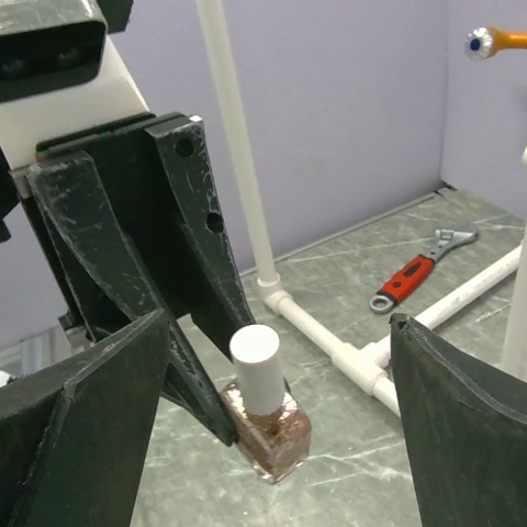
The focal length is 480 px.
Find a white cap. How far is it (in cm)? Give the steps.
Pixel: (255, 340)
Edge pixels: (236, 372), (281, 367)
Span in pixels = √((281 − 236)² + (372 − 367)²) = 45 px
True span ≈ 1.5 cm
Depth = focal length × true span / span in pixels = 480 × 1.5 / 45 = 16.0 cm
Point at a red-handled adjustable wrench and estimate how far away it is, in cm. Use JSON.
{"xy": [410, 277], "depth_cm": 69.7}
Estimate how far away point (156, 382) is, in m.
0.14
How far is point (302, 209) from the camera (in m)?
0.84
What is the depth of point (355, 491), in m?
0.47
